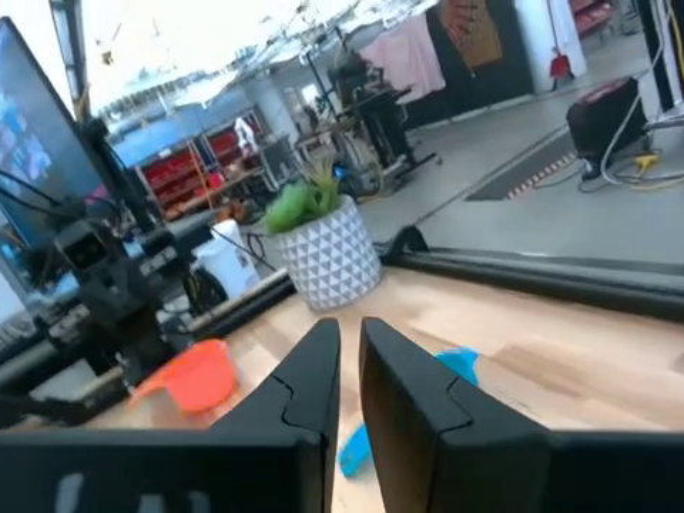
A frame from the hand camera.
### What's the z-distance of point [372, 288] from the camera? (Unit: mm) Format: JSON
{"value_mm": 663}

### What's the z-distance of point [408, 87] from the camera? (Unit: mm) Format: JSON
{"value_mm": 5516}

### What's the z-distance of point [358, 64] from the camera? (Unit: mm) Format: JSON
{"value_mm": 5158}

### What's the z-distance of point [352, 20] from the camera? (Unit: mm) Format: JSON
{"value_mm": 5432}

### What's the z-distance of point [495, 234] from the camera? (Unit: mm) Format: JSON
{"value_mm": 2905}

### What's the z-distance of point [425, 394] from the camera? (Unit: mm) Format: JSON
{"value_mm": 71}

